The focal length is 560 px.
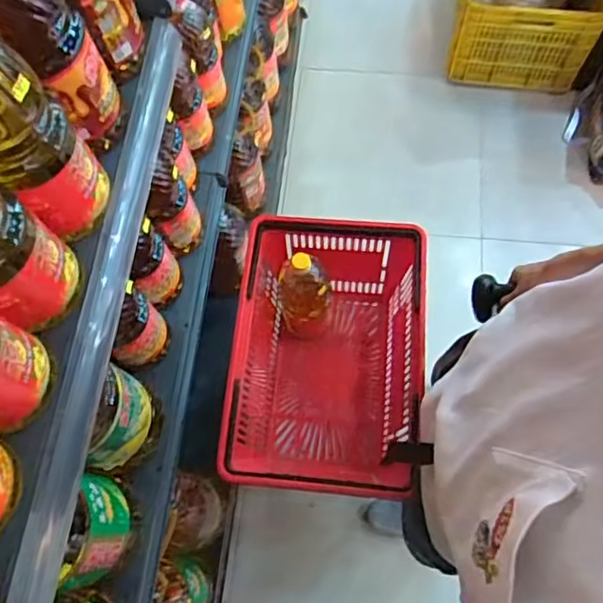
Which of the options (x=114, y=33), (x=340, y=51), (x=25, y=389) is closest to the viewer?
(x=25, y=389)

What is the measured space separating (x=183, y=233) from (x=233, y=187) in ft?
1.188

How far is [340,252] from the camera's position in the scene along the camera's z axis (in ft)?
3.465

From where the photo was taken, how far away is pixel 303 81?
1621 mm

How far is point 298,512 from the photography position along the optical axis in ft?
4.244

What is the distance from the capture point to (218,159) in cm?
109.3

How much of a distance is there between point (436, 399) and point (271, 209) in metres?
0.977

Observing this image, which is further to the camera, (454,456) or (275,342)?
(275,342)

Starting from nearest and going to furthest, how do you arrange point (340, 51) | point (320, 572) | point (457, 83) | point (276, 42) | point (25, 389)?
1. point (25, 389)
2. point (320, 572)
3. point (276, 42)
4. point (457, 83)
5. point (340, 51)

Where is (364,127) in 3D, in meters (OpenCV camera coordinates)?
(0.182, -0.503, 1.615)

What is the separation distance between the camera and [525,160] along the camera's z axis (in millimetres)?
1597

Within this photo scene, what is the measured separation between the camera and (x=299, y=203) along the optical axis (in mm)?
1564

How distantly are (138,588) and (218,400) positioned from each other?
1.604 ft

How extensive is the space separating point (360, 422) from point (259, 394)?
0.209m

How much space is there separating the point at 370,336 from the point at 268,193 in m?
0.556

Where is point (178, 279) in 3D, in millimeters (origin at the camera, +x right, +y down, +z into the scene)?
(-209, -37, 954)

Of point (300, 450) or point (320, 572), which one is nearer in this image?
point (300, 450)

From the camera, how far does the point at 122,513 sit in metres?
0.772

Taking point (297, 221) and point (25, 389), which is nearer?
point (25, 389)

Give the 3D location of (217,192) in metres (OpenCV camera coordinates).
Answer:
(-0.165, -0.213, 1.093)

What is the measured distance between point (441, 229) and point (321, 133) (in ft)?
1.430

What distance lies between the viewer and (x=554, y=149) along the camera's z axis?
1596mm

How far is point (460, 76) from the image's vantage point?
1670 mm
